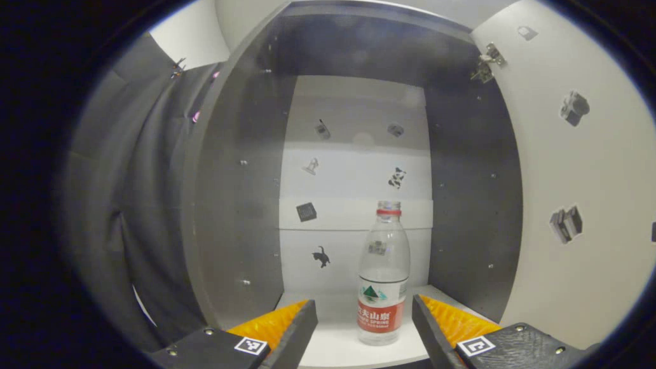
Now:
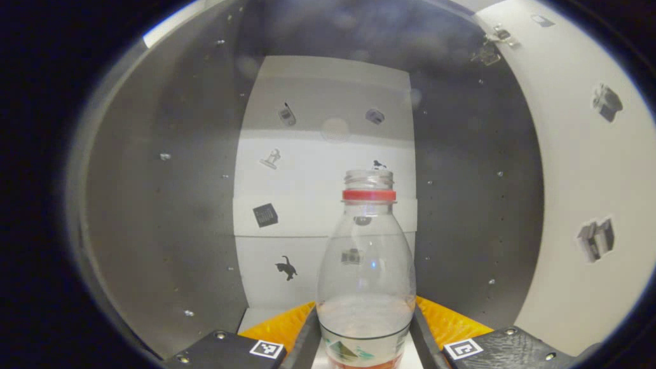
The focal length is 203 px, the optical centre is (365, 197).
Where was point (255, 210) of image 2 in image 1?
[298, 208]
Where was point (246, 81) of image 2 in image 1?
[286, 100]
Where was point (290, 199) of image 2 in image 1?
[327, 199]
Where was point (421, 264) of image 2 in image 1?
[436, 256]
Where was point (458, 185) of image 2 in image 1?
[464, 186]
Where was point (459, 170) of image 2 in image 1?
[464, 173]
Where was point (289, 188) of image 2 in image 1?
[326, 190]
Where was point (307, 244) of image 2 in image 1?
[340, 236]
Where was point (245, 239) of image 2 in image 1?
[288, 232]
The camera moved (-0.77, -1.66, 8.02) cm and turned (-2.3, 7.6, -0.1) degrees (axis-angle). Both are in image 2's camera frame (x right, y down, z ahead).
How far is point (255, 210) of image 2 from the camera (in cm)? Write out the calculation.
In image 1: (298, 208)
Lens distortion: too large to triangulate
Depth ≈ 32.5 cm
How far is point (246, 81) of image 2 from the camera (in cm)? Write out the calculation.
In image 1: (286, 100)
Lens distortion: too large to triangulate
Depth ≈ 27.4 cm
